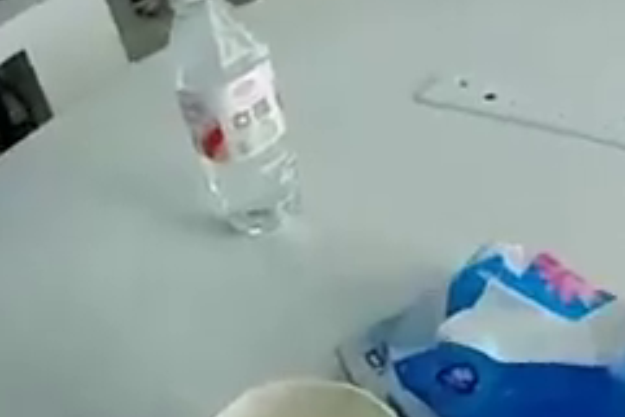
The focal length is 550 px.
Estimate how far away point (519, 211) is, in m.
0.349
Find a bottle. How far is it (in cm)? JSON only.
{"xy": [226, 76], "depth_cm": 30.1}
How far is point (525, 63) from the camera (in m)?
0.510
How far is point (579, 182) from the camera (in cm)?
36.0
